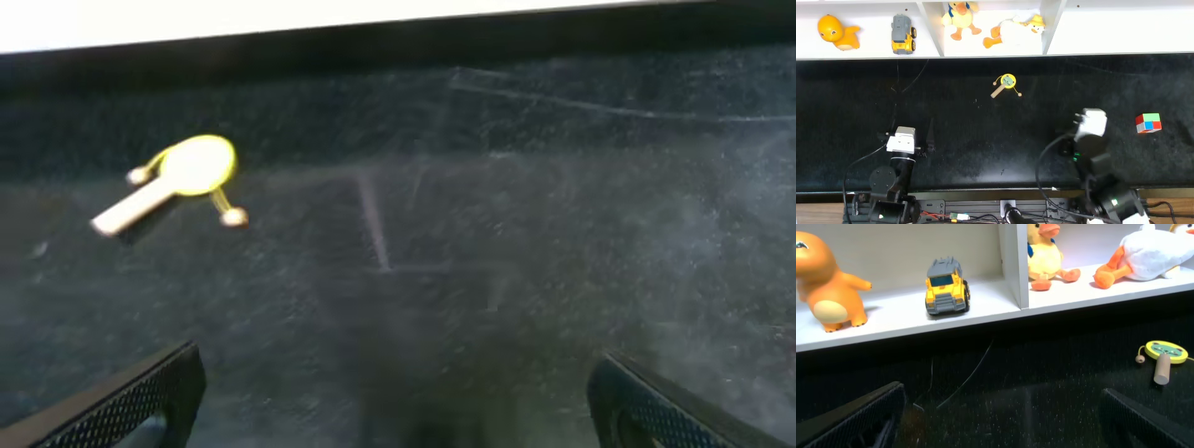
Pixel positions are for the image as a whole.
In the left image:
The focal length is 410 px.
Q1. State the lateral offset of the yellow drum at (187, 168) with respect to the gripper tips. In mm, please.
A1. 154 mm left or so.

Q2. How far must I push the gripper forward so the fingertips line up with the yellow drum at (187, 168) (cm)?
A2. It's 20.1 cm.

